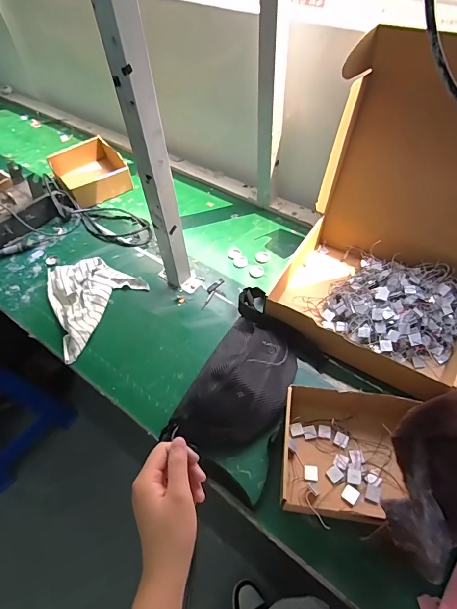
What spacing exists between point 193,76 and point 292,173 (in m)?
0.367

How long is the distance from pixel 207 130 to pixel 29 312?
0.683 metres

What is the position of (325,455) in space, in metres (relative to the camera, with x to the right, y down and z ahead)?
(0.157, 0.245, 0.599)

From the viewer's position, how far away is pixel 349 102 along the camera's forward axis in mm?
683

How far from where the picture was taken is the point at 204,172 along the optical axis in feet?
3.656

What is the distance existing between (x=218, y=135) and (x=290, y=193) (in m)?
0.263

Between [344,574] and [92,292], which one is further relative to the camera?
[92,292]

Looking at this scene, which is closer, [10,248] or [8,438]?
[10,248]

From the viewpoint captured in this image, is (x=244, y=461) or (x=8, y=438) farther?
(x=8, y=438)

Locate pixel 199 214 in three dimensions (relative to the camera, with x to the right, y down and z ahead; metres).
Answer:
(-0.078, -0.247, 1.006)

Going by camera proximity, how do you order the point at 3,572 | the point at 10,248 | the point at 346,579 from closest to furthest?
the point at 346,579 → the point at 10,248 → the point at 3,572

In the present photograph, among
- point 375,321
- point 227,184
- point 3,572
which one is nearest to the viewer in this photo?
point 375,321

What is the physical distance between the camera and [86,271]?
85.7cm

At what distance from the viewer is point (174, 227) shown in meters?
0.709

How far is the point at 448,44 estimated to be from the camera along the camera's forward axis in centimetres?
61.5

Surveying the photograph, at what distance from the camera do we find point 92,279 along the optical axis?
84.2 cm

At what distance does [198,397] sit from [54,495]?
4.062 feet

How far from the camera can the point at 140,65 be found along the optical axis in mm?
486

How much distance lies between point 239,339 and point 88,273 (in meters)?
0.407

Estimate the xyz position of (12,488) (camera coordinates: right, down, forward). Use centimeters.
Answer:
(-82.4, 70.3, 140.7)

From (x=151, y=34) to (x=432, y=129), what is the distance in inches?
29.01

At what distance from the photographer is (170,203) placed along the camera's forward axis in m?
0.666

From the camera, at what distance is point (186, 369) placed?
0.708 m
